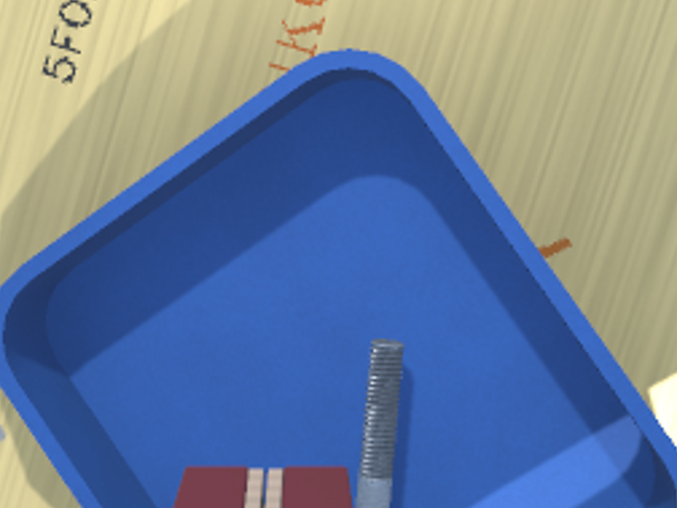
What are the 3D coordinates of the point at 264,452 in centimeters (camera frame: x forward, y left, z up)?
(18.0, 1.4, -3.6)

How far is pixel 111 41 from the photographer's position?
181 mm

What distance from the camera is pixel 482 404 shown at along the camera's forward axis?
0.175 meters

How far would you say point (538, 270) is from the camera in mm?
155

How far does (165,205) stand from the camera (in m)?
0.179

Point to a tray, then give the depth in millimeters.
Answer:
[283,361], 179 millimeters

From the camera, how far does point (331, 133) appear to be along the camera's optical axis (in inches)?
6.87

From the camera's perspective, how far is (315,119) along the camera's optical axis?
6.87 inches

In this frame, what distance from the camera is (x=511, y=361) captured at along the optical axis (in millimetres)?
174

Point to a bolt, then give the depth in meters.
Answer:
(377, 479), 0.169 meters

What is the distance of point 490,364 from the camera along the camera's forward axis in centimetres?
17.5
